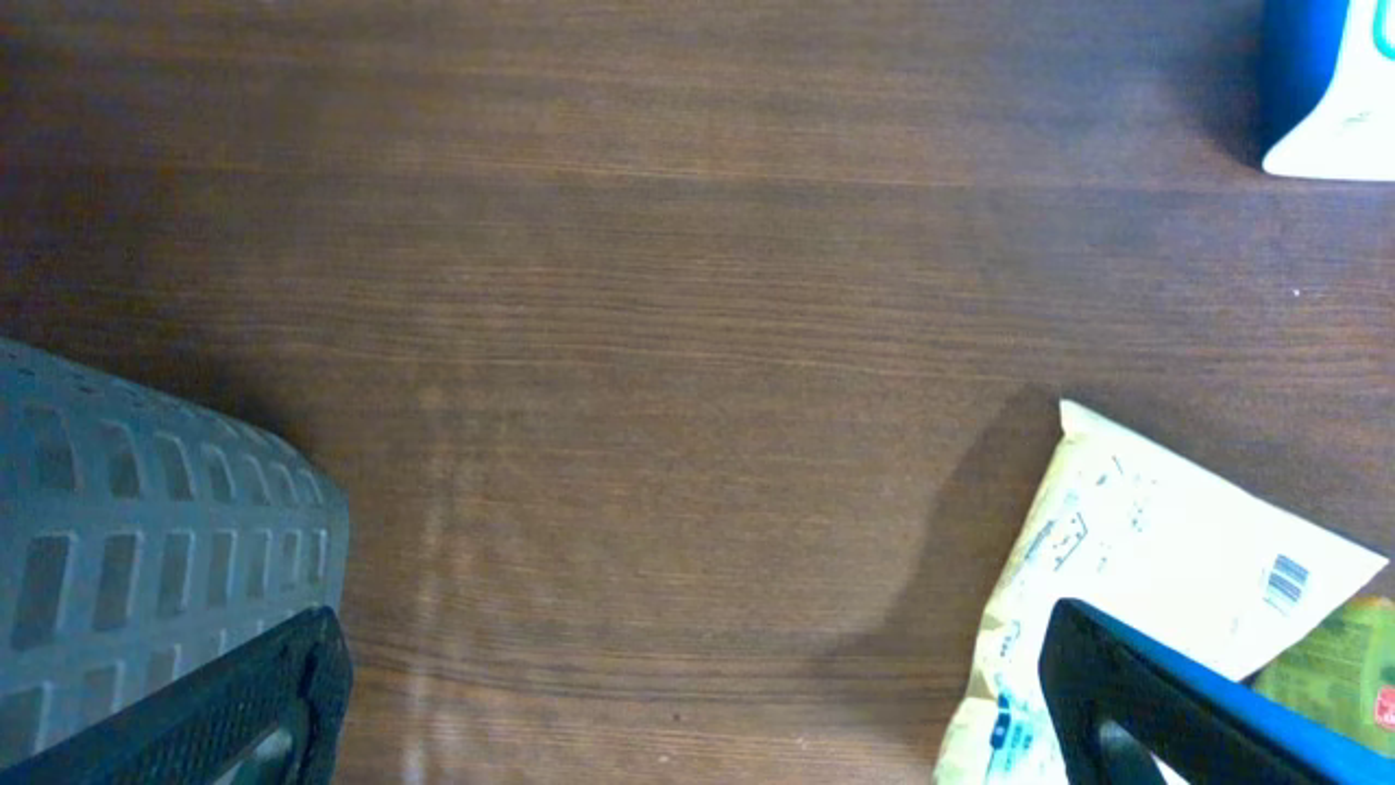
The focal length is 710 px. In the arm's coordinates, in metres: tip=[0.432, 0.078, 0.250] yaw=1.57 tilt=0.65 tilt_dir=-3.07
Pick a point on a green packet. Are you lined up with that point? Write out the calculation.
Green packet: at (1330, 677)
Where the gripper would land if lowered vertically: (723, 563)
Offset right in the image ~ 0.250 m
Offset up in the image ~ -0.041 m
Image right, in the arm's axes = (cos(yaw), sin(yaw)) = (cos(1.57), sin(1.57)) = (0.001, 1.000)
Image up, in the arm's axes = (-sin(yaw), cos(yaw)) = (-1.000, 0.001)
Move = offset right * image right + offset up * image up = 0.250 * (0.001, 1.000) + (-0.041) * (-1.000, 0.001) = (0.041, 0.250) m
Target = tip + move = (0.432, 0.078) + (0.041, 0.250) = (0.473, 0.328) m
Length of the move = sqrt(0.041**2 + 0.250**2) = 0.253 m
Lined up (within 0.02 m)? 0.253 >= 0.02, so no
